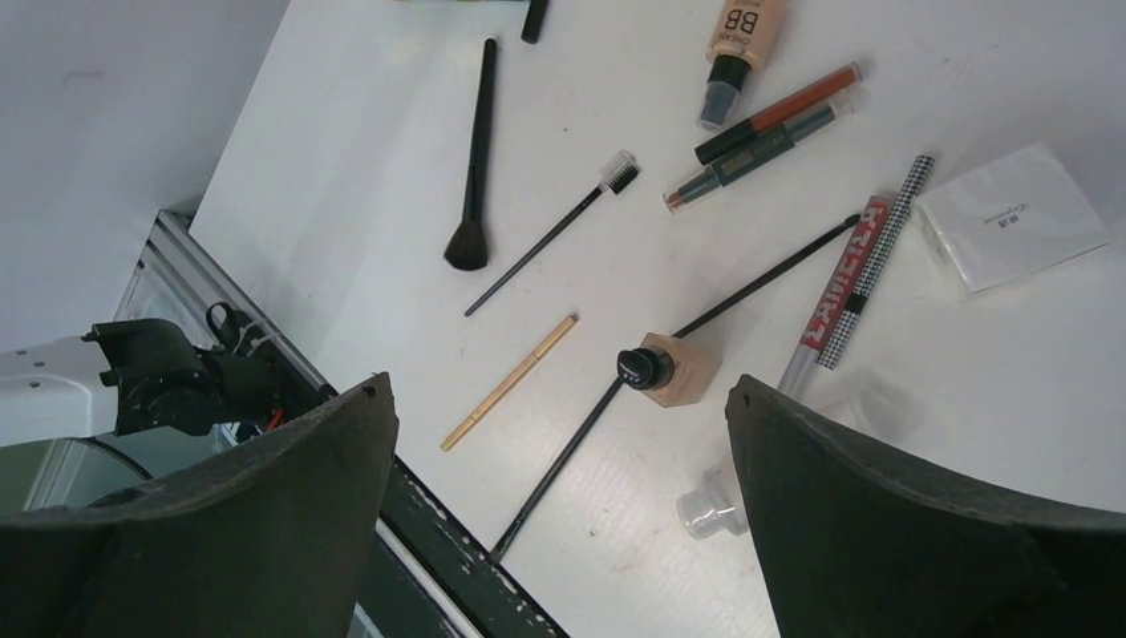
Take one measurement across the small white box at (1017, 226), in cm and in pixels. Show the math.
Real span ≈ 5.3 cm
Opposite edges: (990, 163), (1036, 270)
Span in the image = sqrt((1036 - 990)^2 + (270 - 163)^2) = 116 px
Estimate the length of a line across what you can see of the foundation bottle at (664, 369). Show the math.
Real span ≈ 3.6 cm
Opposite edges: (651, 397), (680, 339)
Span in the image = sqrt((680 - 651)^2 + (397 - 339)^2) = 65 px
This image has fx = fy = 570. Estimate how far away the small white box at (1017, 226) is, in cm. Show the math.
Depth = focal length * real span / span in the image = 570 * 5.3 / 116 = 26.0 cm
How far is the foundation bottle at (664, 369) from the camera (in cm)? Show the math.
Depth = focal length * real span / span in the image = 570 * 3.6 / 65 = 31.6 cm
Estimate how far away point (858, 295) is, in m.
0.319
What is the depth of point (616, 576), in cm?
37.8
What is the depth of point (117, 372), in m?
0.414
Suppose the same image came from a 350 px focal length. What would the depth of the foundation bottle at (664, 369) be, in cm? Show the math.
Depth = focal length * real span / span in the image = 350 * 3.6 / 65 = 19.4 cm
